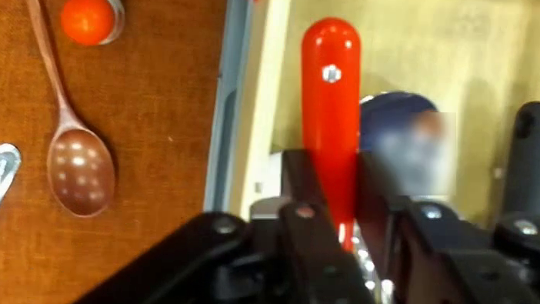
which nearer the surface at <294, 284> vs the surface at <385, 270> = surface at <294, 284>
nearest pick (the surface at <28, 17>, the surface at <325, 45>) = surface at <325, 45>
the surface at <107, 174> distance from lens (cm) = 36.5
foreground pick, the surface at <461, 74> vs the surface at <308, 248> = surface at <308, 248>
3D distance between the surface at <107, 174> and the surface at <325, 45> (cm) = 24.3
